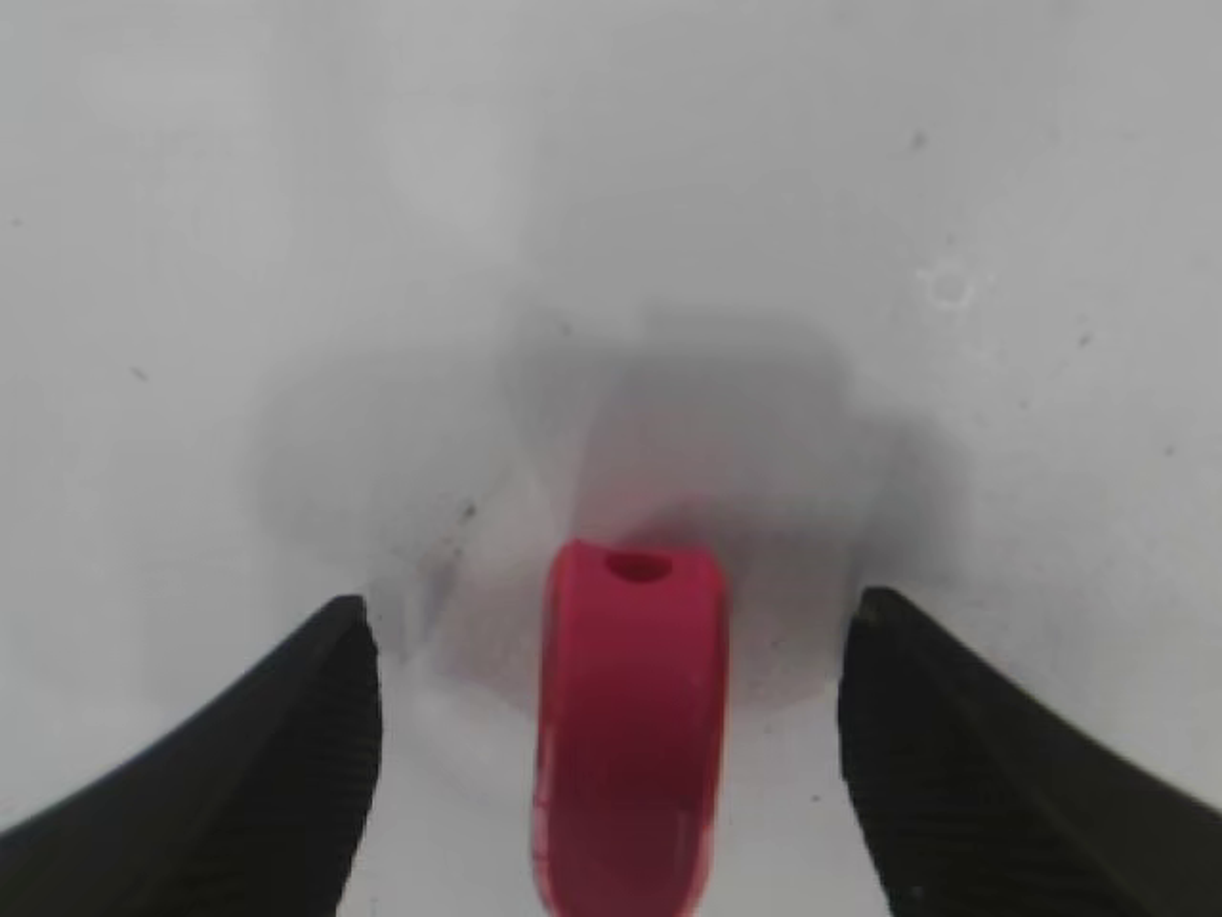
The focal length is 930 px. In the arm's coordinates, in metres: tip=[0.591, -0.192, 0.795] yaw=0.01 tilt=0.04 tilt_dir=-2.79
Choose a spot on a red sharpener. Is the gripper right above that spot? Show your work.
Red sharpener: pixel (631, 726)
Spot straight below the gripper: (606, 622)
Gap right in the image ≈ 0.003 m
Gap up in the image ≈ 0.005 m (measured in the arm's xy plane; from this camera angle, the point appears below the landing spot)
Image right, in the arm's axes = (cos(yaw), sin(yaw)) = (cos(0.01), sin(0.01)) = (1.000, 0.010)
Image up, in the arm's axes = (-sin(yaw), cos(yaw)) = (-0.010, 1.000)
Move = gap right * image right + gap up * image up = 0.003 * (1.000, 0.010) + 0.005 * (-0.010, 1.000) = (0.003, 0.005) m
Target = tip + move = (0.591, -0.192) + (0.003, 0.005) = (0.594, -0.187) m
Distance to move = sqrt(0.003^2 + 0.005^2) = 0.006 m
Lined up (within 0.02 m)? 0.006 < 0.02, so yes
